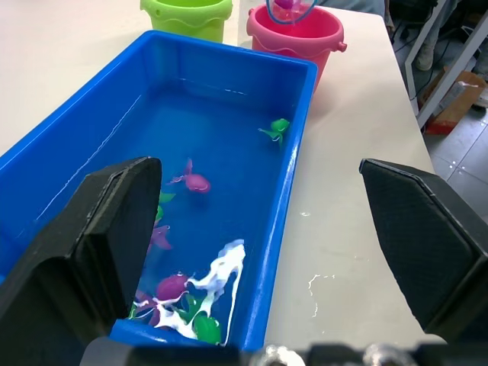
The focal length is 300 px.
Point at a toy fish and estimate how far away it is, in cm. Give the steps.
Location: (280, 125)
Edges: (270, 137), (284, 119)
Span in pixels = sqrt((284 - 270)**2 + (137 - 119)**2) = 23 px
True span ~ 2.6 cm
Depth = focal length * true span / span in pixels = 300 * 2.6 / 23 = 33.9 cm
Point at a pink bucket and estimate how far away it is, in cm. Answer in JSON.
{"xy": [309, 40], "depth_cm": 33.6}
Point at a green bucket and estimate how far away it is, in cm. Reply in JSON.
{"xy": [192, 18], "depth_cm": 36.9}
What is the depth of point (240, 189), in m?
0.28
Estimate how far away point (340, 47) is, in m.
0.36
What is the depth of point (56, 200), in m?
0.24
